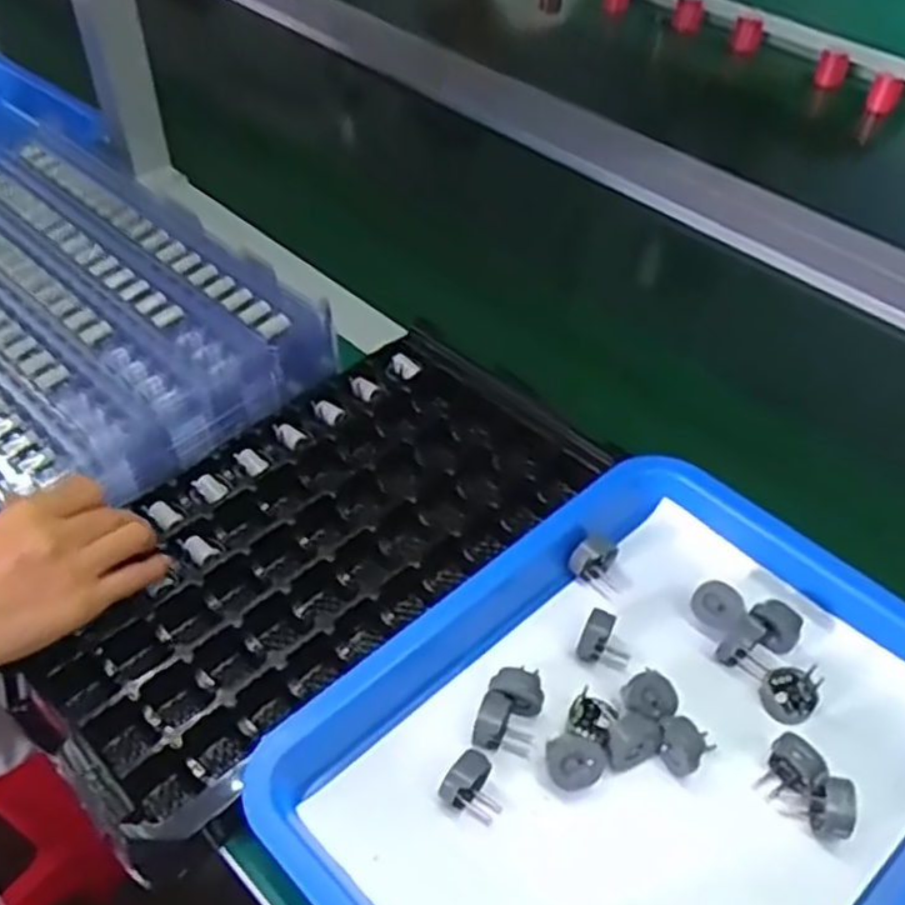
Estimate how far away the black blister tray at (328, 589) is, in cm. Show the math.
Edges: (61, 774), (498, 378)
Actual size: about 34.8 cm
Apparent size = sqrt((498 - 61)^2 + (774 - 378)^2) = 590 px
Focal length: about 880 px
Distance from the camera = focal length * actual size / apparent size = 880 * 34.8 / 590 = 51.9 cm
